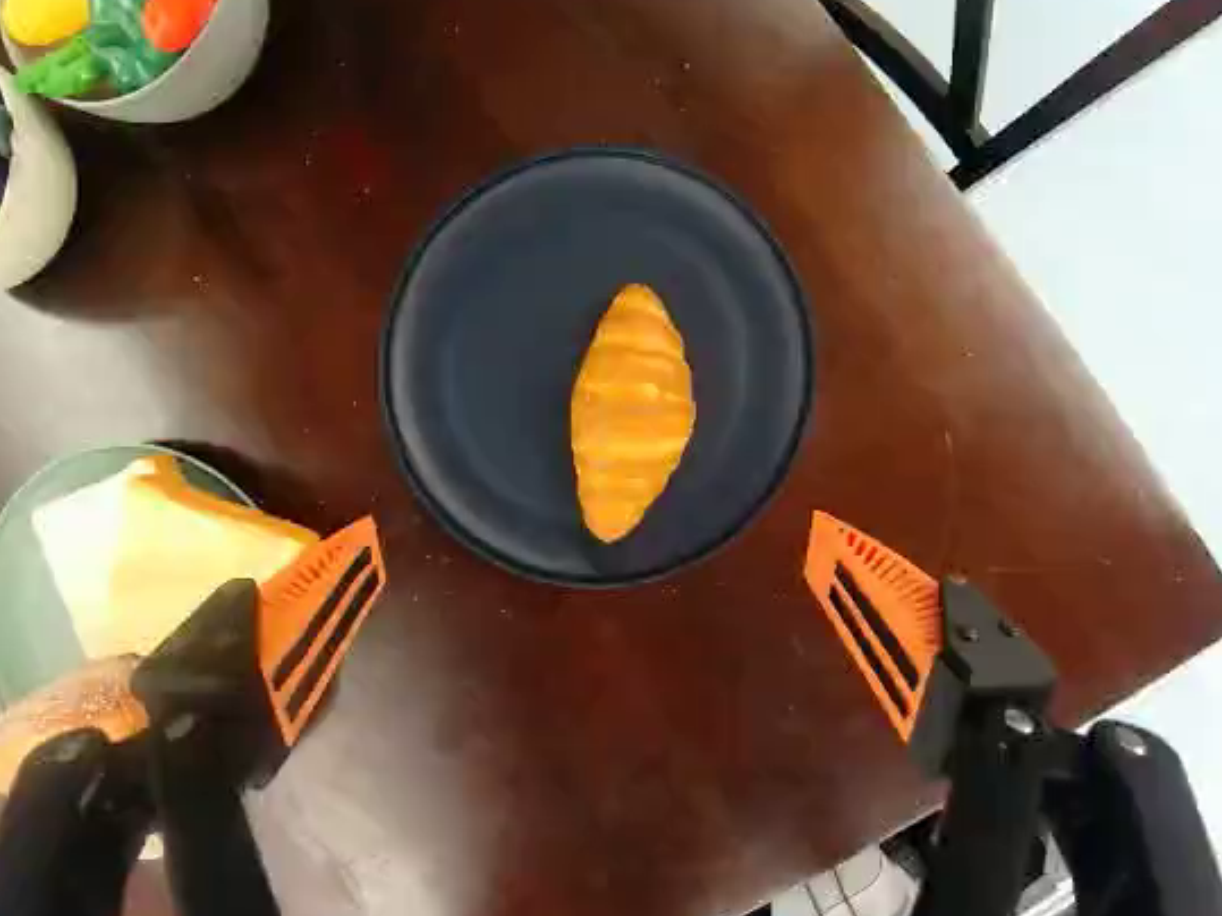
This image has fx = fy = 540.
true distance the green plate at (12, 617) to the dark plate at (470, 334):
15.3 inches.
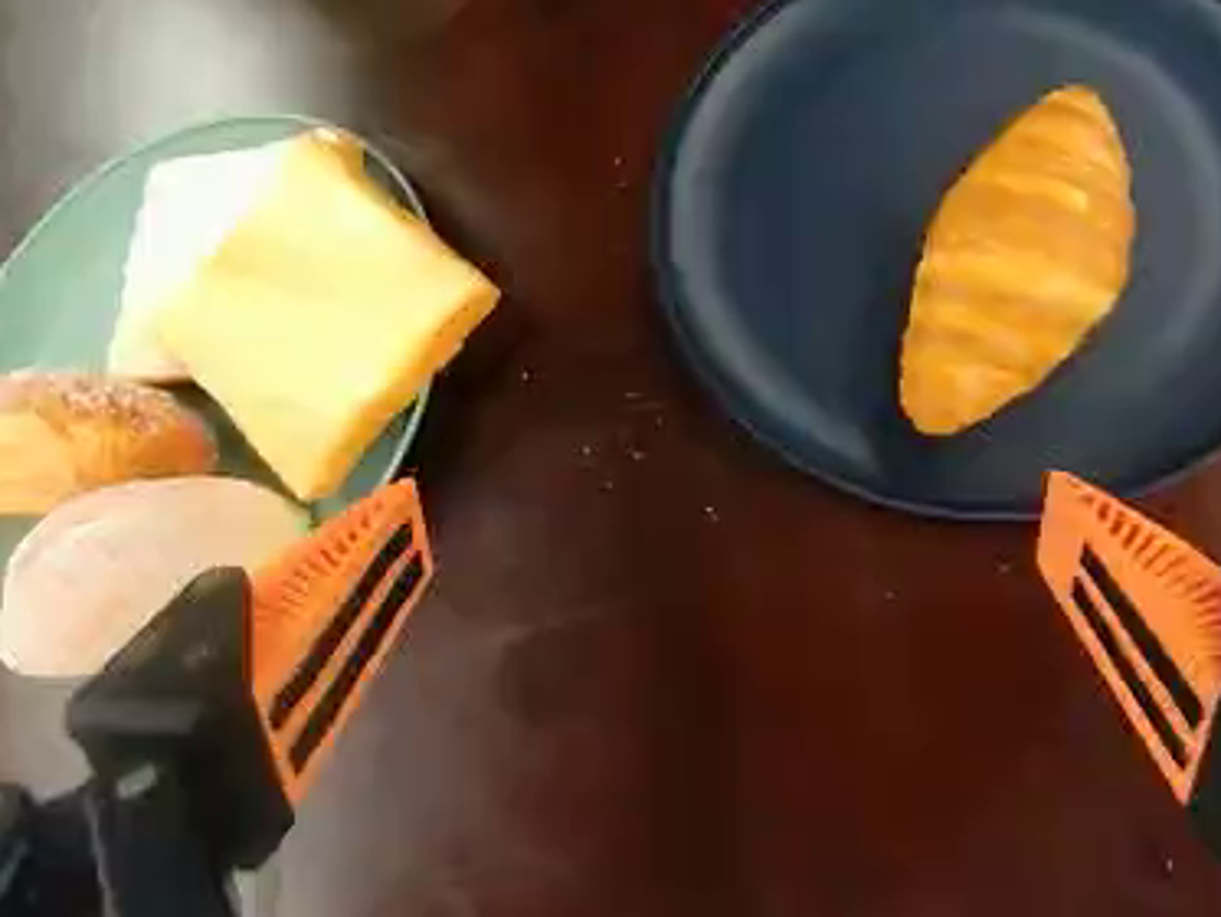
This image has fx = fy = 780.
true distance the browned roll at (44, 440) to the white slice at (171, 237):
4.3 inches.
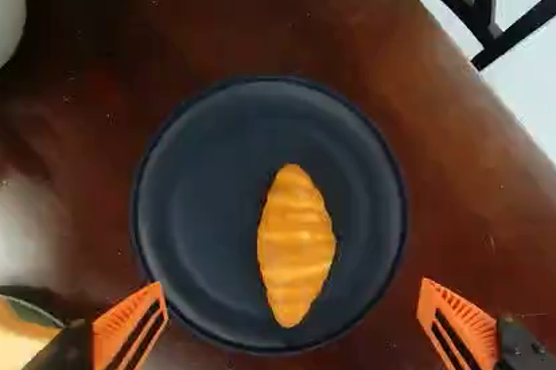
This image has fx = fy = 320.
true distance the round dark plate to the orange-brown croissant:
4.3 inches.
